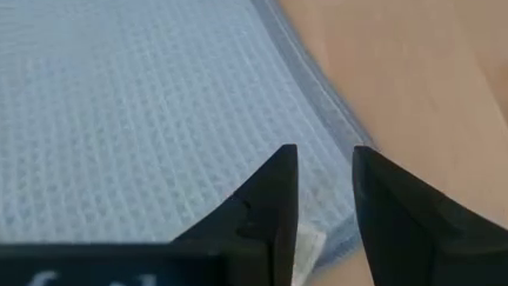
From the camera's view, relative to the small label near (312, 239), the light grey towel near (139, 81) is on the left.
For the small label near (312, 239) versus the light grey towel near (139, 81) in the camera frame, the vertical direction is down.
